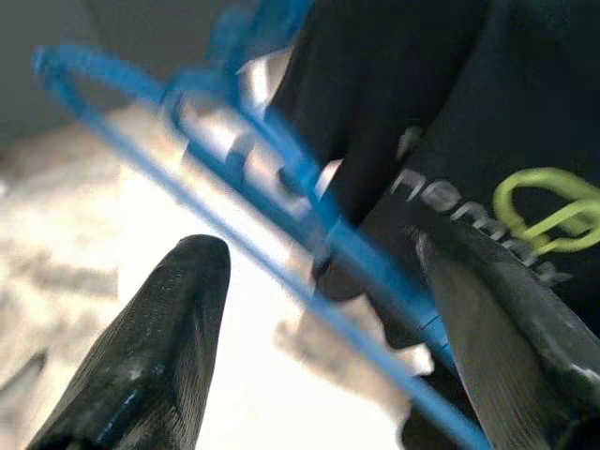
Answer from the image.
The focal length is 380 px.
Q1. Where along the depth axis is the spot at [569, 313], counting from the camera?
[A] 9 cm
[B] 22 cm
[C] 6 cm
[D] 14 cm
A1. [C]

Q2. depth of the spot at [376, 418] relative to the spot at [519, 308], how much more
[A] 101 cm
[B] 71 cm
A2. [B]

Q3. I want to know how far the spot at [5, 220] is from the camera.
[A] 31 cm
[B] 93 cm
[C] 161 cm
[D] 54 cm
A3. [B]

Q4. what depth is the spot at [9, 303] at
[A] 84 cm
[B] 22 cm
[C] 166 cm
[D] 43 cm
A4. [A]

Q5. Is the spot at [67, 249] further back in the scene than the spot at [447, 175]?
[A] Yes
[B] No
A5. [A]

Q6. Between the spot at [9, 303] and the spot at [569, 313], how far is it?
[A] 476 cm
[B] 175 cm
[C] 106 cm
[D] 289 cm
A6. [C]

